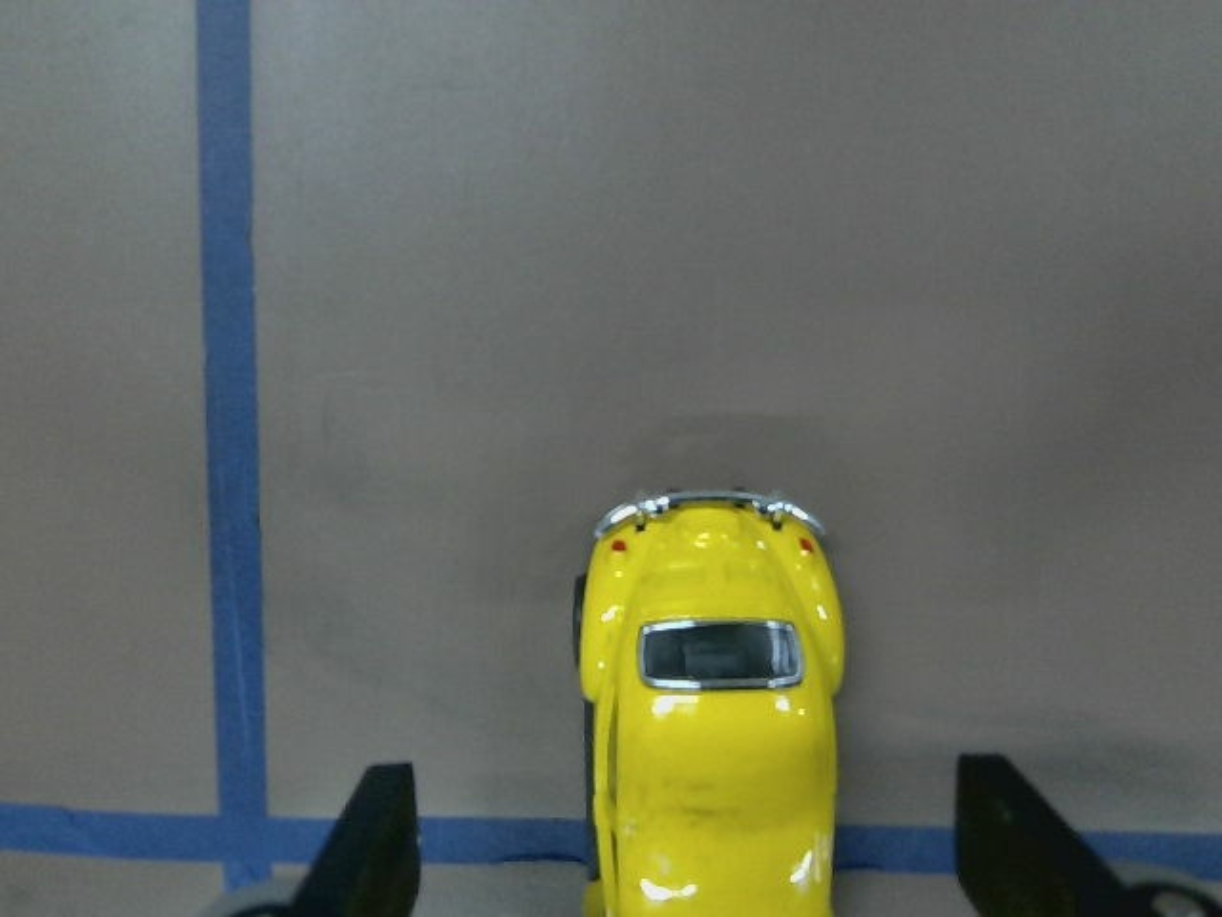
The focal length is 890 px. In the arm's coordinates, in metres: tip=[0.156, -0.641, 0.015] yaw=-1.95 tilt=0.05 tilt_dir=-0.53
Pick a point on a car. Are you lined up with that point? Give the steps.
Car: at (707, 600)
Where the gripper would land: (680, 778)
Error right in the picture ≈ 0.005 m
Error up in the picture ≈ 0.034 m
Picture right, in the arm's axes = (cos(yaw), sin(yaw)) = (cos(-1.95), sin(-1.95)) = (-0.370, -0.929)
Picture up, in the arm's axes = (-sin(yaw), cos(yaw)) = (0.929, -0.370)
Move = error right × picture right + error up × picture up = 0.005 × (-0.370, -0.929) + 0.034 × (0.929, -0.370) = (0.030, -0.017) m
Target = tip + move = (0.156, -0.641) + (0.030, -0.017) = (0.186, -0.658) m
Length of the move = √(0.030² + (-0.017)²) = 0.034 m
Lined up (within 0.02 m)? 0.034 ≥ 0.02, so no
